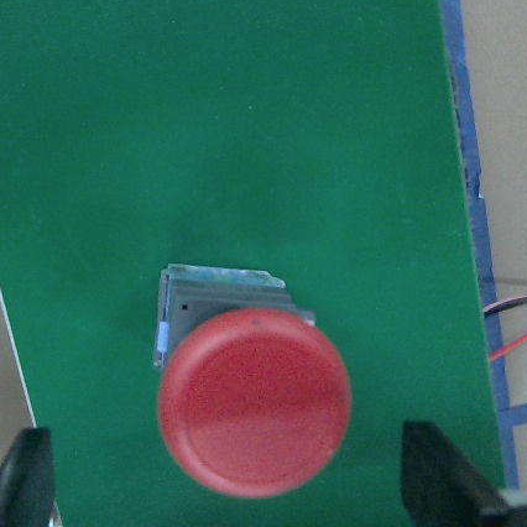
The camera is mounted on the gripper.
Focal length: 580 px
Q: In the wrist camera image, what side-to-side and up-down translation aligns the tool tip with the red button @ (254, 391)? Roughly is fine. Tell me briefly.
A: Shift it 5 mm to the right and 23 mm up.
